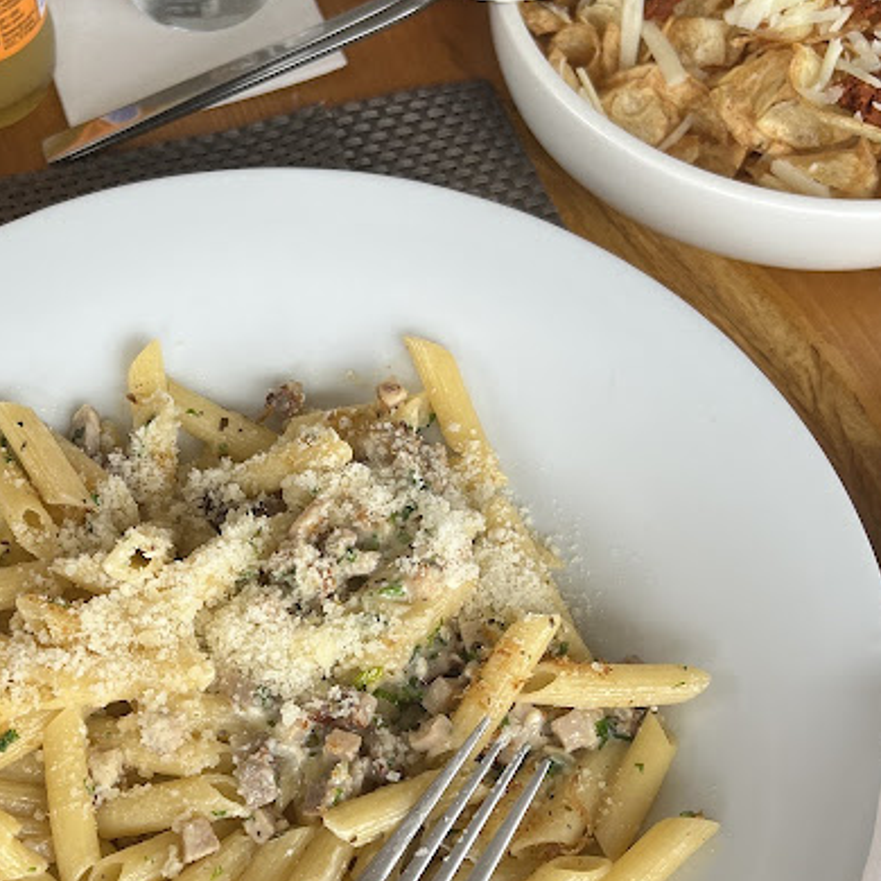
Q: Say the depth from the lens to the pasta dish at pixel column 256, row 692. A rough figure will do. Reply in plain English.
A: The pasta dish at pixel column 256, row 692 appears at a camera distance of 57 centimetres.
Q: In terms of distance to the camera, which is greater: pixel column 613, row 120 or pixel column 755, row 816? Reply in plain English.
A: Seen from the camera, of pixel column 613, row 120 and pixel column 755, row 816 the further one is pixel column 613, row 120.
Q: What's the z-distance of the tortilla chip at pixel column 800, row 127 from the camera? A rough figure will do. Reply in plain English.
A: From where the picture was taken, the tortilla chip at pixel column 800, row 127 is about 63 centimetres away.
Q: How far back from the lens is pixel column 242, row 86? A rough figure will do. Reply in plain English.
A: Pixel column 242, row 86 appears at a camera distance of 68 centimetres.
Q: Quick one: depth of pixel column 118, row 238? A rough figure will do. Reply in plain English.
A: From the look of it, pixel column 118, row 238 is 62 centimetres from the camera.
